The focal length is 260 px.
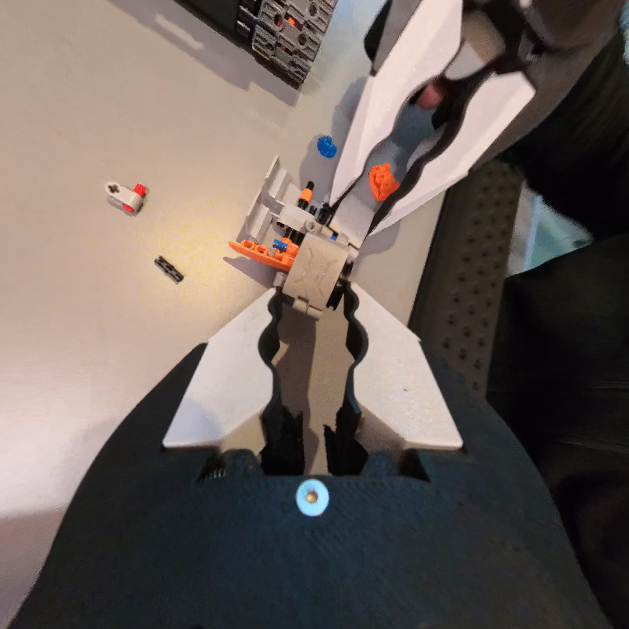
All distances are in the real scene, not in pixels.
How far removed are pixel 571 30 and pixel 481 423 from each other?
0.567 feet

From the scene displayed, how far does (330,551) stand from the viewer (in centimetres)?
4.3

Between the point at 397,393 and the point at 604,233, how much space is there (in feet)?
1.361

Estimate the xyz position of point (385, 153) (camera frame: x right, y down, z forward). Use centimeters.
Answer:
(6.3, -14.4, 23.6)

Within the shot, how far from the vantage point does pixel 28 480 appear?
0.114m

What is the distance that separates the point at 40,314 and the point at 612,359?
376 millimetres

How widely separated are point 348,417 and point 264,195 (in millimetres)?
149

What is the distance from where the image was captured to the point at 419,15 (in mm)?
115

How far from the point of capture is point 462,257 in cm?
24.1

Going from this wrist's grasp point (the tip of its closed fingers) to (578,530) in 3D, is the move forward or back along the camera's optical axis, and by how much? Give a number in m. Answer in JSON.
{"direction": "forward", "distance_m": 0.046}

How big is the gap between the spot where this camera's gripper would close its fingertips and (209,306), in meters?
0.063

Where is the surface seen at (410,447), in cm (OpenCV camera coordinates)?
(2.3, 3.1, 6.2)

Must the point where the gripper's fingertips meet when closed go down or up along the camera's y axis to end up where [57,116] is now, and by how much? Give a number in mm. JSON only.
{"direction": "up", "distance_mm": 83}

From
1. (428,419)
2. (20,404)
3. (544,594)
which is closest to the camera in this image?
(544,594)

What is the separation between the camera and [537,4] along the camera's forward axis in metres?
0.111

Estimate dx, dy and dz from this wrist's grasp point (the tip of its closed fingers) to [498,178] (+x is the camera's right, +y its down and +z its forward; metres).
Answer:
(0.197, -0.130, 0.131)

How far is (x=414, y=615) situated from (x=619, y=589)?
10.88 inches

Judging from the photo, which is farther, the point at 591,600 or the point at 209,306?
the point at 209,306

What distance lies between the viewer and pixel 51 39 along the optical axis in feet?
0.438

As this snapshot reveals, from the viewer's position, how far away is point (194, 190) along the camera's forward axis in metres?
0.159

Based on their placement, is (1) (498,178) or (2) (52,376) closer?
(2) (52,376)

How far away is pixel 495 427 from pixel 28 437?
17.9cm

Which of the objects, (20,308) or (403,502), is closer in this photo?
(403,502)

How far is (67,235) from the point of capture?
12.9 cm

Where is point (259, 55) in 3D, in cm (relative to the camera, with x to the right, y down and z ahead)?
(-3.9, -18.3, 18.6)

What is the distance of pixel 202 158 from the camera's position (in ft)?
0.533

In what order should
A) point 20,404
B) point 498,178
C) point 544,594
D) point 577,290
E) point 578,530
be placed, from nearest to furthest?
point 544,594 → point 20,404 → point 578,530 → point 577,290 → point 498,178
